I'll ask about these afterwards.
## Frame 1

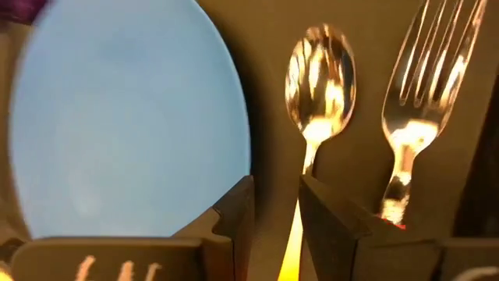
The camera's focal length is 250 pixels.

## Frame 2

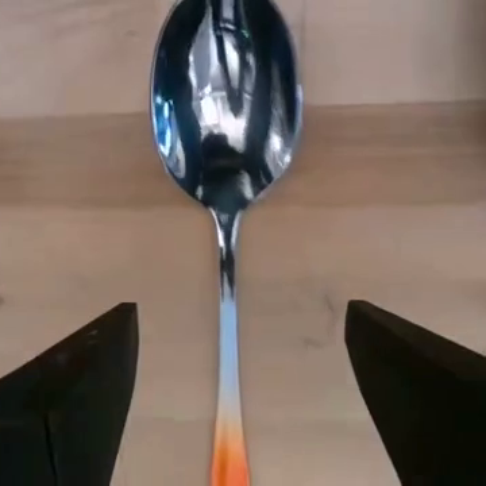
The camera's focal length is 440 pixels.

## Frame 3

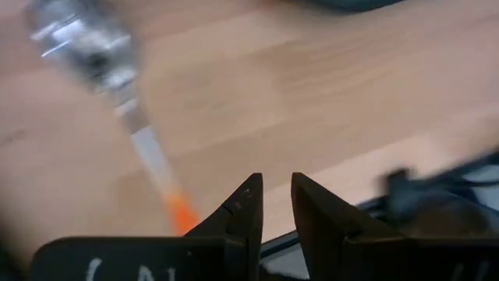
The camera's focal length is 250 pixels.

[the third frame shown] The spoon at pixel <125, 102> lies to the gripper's left.
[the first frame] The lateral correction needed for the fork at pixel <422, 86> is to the right.
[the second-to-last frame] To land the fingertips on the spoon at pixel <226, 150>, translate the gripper 3 millimetres to the left, 40 millimetres up and 23 millimetres forward.
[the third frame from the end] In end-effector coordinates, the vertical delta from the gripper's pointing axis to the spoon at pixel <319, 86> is 36 millimetres up.
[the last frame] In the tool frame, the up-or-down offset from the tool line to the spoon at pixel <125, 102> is 27 millimetres up.
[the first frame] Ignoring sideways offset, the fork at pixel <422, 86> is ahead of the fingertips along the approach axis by 23 millimetres.
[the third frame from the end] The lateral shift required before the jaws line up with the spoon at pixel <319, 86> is 27 millimetres to the right.
